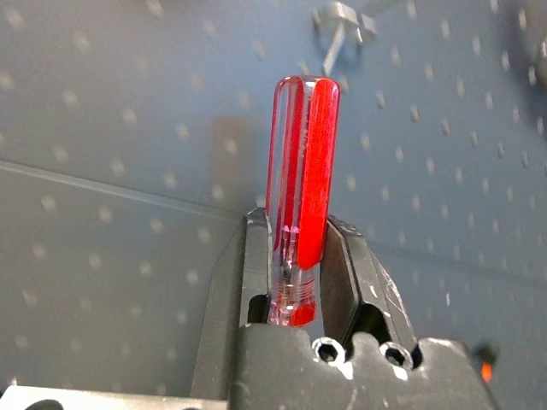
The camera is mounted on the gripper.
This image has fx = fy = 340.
Prompt: How far away from the viewer does the surface at (x=38, y=365) sit? Answer in a sentence.
Response: The camera is separated from the surface at (x=38, y=365) by 178 millimetres.

Prompt: For the surface at (x=113, y=194) and the surface at (x=119, y=386), which is farther from the camera? Answer in a sentence.
Response: In terms of distance to the camera, between the surface at (x=113, y=194) and the surface at (x=119, y=386) the larger belongs to the surface at (x=119, y=386).

Prompt: How far into the scene is the surface at (x=388, y=64), counting from the camera? Answer in a sentence.
Response: The range from the camera to the surface at (x=388, y=64) is 186 millimetres.

Prompt: Distance of the surface at (x=262, y=294) from the lens? Answer in a sentence.
Response: The estimated depth of the surface at (x=262, y=294) from the camera is 79 millimetres.

Prompt: I'd like to know the distance between the surface at (x=388, y=64) and the surface at (x=119, y=386). Answer in a sentence.
Response: The estimated distance from the surface at (x=119, y=386) to the surface at (x=388, y=64) is 237 millimetres.

